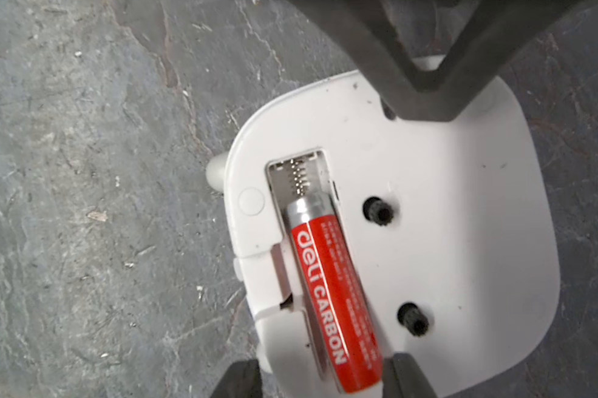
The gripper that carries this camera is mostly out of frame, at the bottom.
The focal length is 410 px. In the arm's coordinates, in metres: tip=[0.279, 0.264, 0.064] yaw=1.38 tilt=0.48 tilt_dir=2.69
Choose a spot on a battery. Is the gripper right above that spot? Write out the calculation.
Battery: at (332, 283)
Going straight down, the gripper lands at: (318, 366)
Error right in the picture ≈ 0.003 m
Error up in the picture ≈ 0.021 m
Picture right, in the arm's axes = (cos(yaw), sin(yaw)) = (cos(1.38), sin(1.38)) = (0.190, 0.982)
Picture up, in the arm's axes = (-sin(yaw), cos(yaw)) = (-0.982, 0.190)
Move = error right × picture right + error up × picture up = 0.003 × (0.190, 0.982) + 0.021 × (-0.982, 0.190) = (-0.020, 0.007) m
New position = tip + move = (0.279, 0.264) + (-0.020, 0.007) = (0.259, 0.271) m
Distance to move = √((-0.020)² + 0.007²) = 0.021 m
Lined up (within 0.02 m)? 0.021 ≥ 0.02, so no
